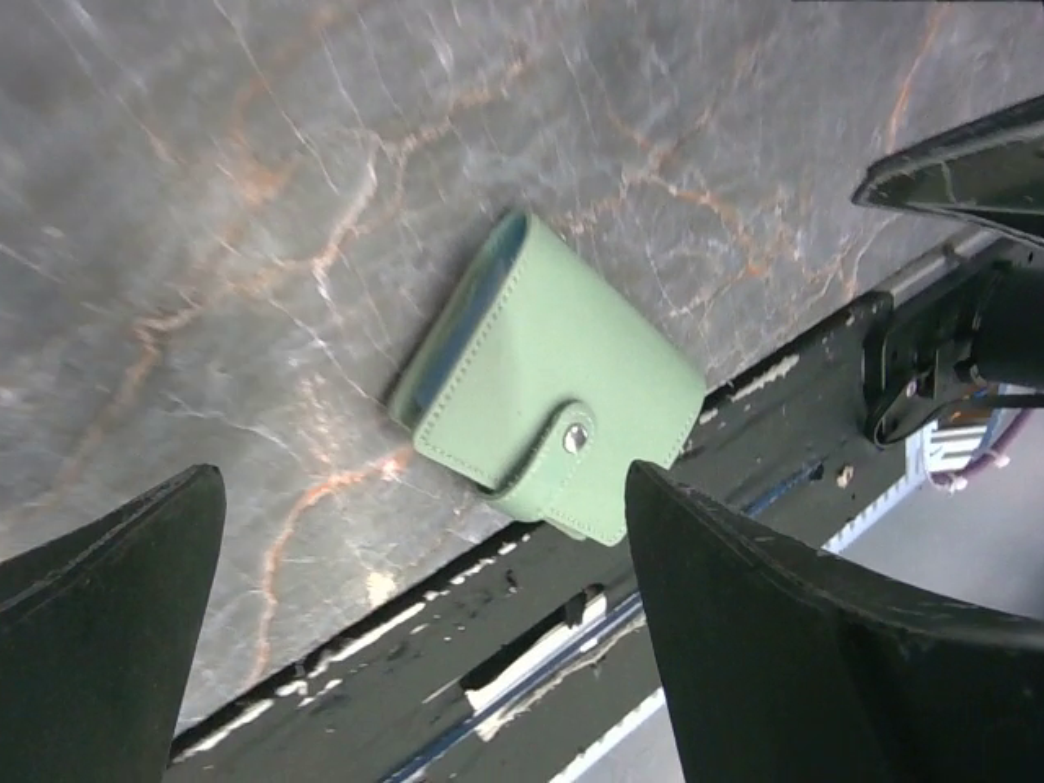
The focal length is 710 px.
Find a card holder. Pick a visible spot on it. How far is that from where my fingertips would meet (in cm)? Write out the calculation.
Where the fingertips would meet: pixel (421, 482), depth ≈ 14.9 cm
Card holder: pixel (547, 392), depth ≈ 22.3 cm
Ahead = object depth - fingertip depth = 22.3 - 14.9 = 7.4 cm
Right of the fingertips ≈ 3.9 cm
Down from the fingertips ≈ -1.9 cm
Straight-line distance = sqrt(ahead^2 + right^2 + down^2) = sqrt(7.4^2 + 3.9^2 + (-1.9)^2) = 8.6 cm
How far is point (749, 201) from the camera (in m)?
0.275
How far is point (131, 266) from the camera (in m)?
0.167
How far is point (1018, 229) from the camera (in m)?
0.176
